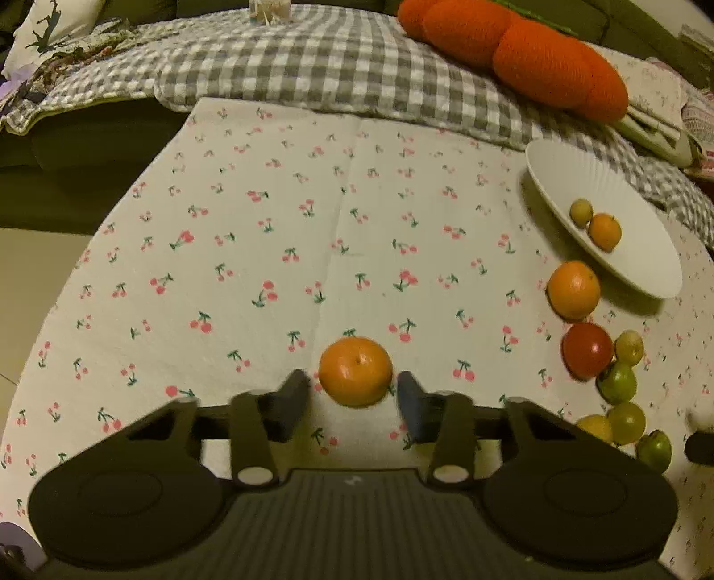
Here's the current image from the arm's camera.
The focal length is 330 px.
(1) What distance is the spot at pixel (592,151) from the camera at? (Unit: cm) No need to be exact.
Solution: Approximately 33 cm.
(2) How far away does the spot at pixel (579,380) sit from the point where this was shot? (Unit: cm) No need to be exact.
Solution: Approximately 18 cm.
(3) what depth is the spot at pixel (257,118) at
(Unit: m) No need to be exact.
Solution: Approximately 0.30 m.
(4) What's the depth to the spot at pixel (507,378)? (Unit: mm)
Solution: Approximately 181 mm.
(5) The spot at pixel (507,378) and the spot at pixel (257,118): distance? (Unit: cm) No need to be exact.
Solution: Approximately 33 cm.
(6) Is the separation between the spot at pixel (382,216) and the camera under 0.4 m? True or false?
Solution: True.
